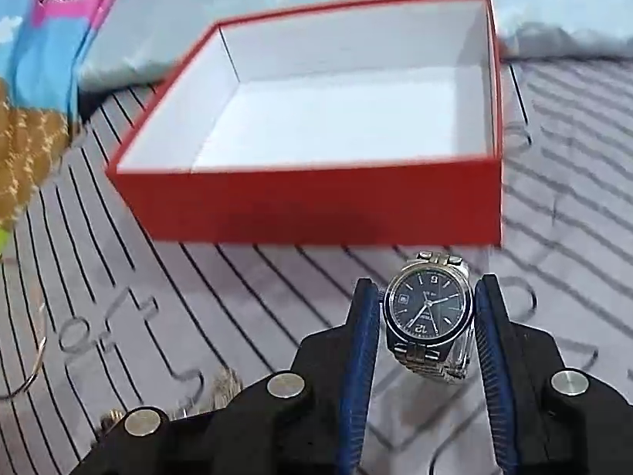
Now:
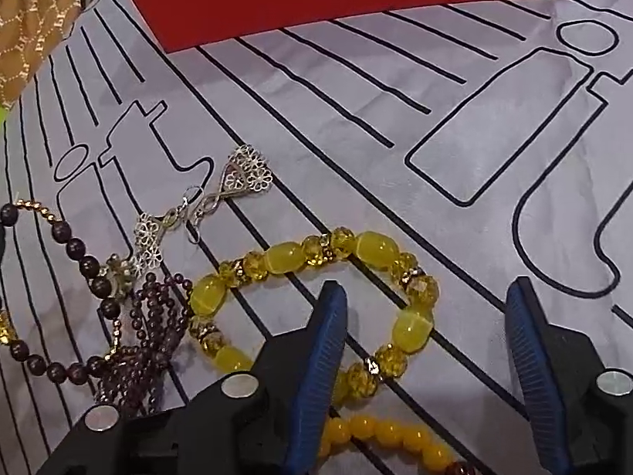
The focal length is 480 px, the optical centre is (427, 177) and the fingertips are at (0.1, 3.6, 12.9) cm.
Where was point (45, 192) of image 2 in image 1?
[53, 358]
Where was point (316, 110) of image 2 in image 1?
[286, 352]
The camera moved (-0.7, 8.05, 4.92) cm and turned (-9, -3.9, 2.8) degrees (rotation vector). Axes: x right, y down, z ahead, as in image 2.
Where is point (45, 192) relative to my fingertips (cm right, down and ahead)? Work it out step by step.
Same point in image 1: (53, 358)
Lens distortion: too large to triangulate
Estimated depth ≈ 20.0 cm
Right of the camera ≈ -20.8 cm
Down from the camera ≈ 0.9 cm
From the fingertips = (right, down, depth) - fingertips = (-20.8, 0.9, 20.0) - (0.1, 3.6, 12.9) = (-20.9, -2.7, 7.1) cm
Between the fingers? no
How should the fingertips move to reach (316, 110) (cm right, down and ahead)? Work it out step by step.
Same point in image 1: (286, 352)
Lens distortion: too large to triangulate
Estimated depth ≈ 19.0 cm
Right of the camera = (x - centre x) · depth / focal length = (316 - 427) · 19.0 / 480 = -4.4 cm
Down from the camera = (y - centre y) · depth / focal length = (110 - 177) · 19.0 / 480 = -2.7 cm
From the fingertips = (right, down, depth) - fingertips = (-4.4, -2.7, 19.0) - (0.1, 3.6, 12.9) = (-4.5, -6.3, 6.1) cm
Between the fingers? no
